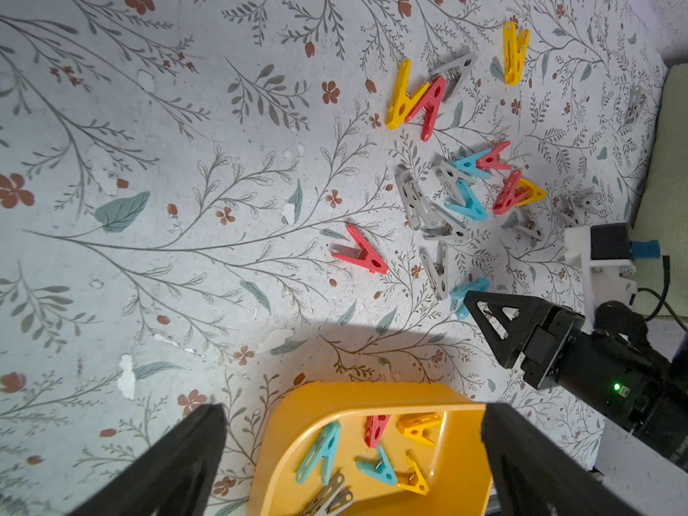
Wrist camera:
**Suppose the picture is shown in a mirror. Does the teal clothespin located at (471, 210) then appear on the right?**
no

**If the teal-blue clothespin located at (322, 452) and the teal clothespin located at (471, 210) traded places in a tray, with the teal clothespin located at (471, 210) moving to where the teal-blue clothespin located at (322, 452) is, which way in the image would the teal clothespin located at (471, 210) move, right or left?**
left

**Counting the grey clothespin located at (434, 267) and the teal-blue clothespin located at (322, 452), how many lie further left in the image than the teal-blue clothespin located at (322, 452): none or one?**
none

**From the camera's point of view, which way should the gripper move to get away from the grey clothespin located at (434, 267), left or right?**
left

